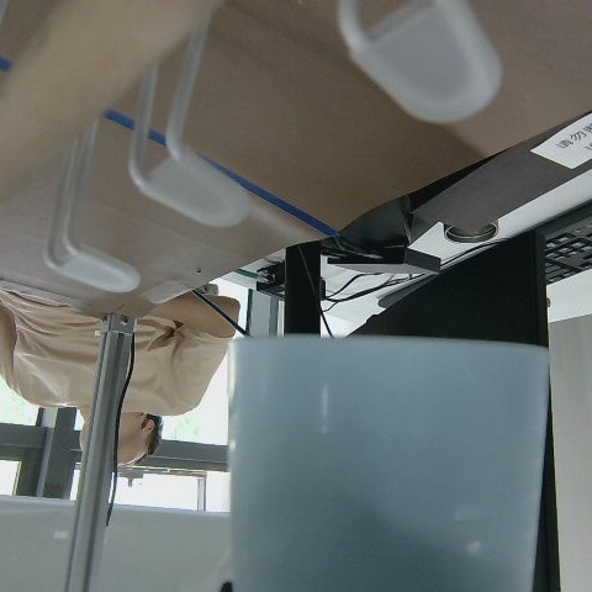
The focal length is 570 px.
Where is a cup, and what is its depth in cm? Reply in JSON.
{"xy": [386, 455], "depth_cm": 11.0}
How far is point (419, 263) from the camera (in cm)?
65.7
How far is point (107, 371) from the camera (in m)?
0.709
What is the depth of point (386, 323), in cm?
61.2
